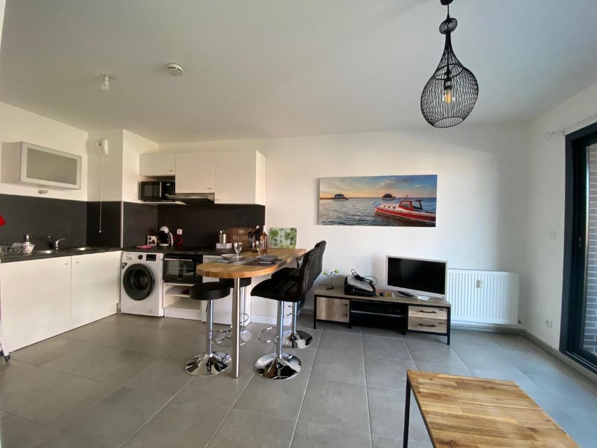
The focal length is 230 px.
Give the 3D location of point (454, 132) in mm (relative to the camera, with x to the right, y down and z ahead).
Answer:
(1964, -1156, 2957)

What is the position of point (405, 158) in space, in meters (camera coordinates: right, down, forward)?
(1.40, -0.86, 3.07)

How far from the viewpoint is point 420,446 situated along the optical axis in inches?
54.3

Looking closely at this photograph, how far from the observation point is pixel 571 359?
2.18 meters

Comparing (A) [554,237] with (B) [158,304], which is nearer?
(A) [554,237]

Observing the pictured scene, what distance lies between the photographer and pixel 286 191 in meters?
3.40

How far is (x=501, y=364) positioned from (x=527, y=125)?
271 centimetres

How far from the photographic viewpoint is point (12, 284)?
220 centimetres

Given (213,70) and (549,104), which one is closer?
(213,70)

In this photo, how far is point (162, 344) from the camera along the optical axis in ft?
8.03

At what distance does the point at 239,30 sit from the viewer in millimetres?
1528

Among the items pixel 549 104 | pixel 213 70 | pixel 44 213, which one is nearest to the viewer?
pixel 213 70

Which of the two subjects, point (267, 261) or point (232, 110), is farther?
point (232, 110)

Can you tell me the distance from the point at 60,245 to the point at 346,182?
382cm

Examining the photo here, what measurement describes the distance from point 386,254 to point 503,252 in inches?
53.7

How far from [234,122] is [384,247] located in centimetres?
251

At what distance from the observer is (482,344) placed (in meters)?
2.56

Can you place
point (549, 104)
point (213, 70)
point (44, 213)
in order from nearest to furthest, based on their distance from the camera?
point (213, 70) → point (549, 104) → point (44, 213)

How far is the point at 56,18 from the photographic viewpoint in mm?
1447

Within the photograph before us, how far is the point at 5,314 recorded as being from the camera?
7.14ft

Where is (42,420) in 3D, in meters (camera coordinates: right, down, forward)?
(-1.65, 1.27, 1.51)

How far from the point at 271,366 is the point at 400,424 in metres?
1.03

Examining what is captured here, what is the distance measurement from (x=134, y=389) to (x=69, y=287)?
1694 millimetres
